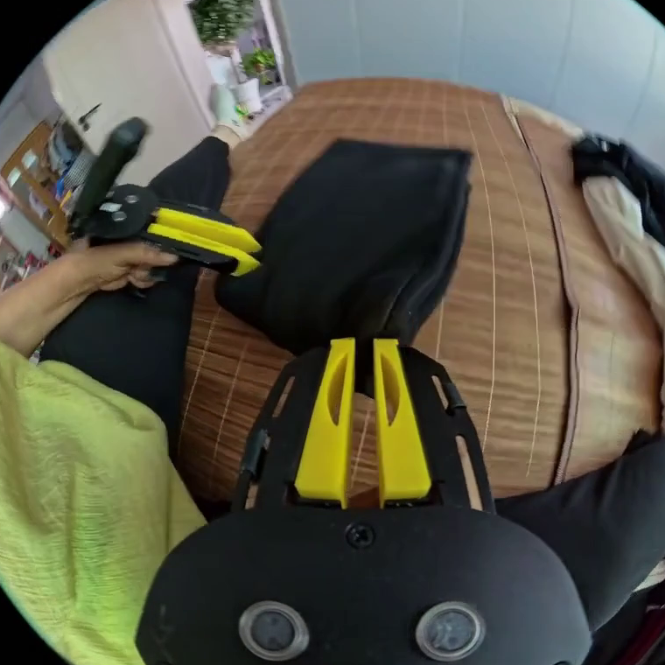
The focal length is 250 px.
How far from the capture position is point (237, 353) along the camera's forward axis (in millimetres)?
324

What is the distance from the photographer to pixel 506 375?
23.4 cm

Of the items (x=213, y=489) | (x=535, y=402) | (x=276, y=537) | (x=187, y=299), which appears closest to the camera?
(x=276, y=537)

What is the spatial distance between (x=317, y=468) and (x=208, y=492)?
318 mm

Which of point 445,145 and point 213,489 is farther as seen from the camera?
point 445,145

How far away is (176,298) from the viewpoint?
34.3 centimetres

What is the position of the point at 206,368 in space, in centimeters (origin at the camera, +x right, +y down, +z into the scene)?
(-18.4, 4.9, 32.9)

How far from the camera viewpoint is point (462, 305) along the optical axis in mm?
279

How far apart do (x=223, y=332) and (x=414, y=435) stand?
1.086 ft

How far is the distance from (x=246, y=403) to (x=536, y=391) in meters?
0.36

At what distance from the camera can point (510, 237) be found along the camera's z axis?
300mm

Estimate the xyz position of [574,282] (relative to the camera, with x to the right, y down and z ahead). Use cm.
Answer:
(36.1, -8.6, 24.9)

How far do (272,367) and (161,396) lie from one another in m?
0.17

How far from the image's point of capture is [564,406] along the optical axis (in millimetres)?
200

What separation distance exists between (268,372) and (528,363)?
0.33 metres

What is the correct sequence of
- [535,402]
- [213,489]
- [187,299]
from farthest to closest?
[187,299] > [213,489] > [535,402]

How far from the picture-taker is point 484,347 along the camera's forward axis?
0.831ft

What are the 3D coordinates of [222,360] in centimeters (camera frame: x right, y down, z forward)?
(-15.5, 3.7, 32.6)

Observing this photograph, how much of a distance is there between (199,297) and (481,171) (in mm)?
566

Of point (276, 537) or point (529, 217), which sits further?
point (529, 217)

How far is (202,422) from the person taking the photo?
302 millimetres

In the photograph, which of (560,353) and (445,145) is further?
(445,145)

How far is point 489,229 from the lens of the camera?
0.31 m
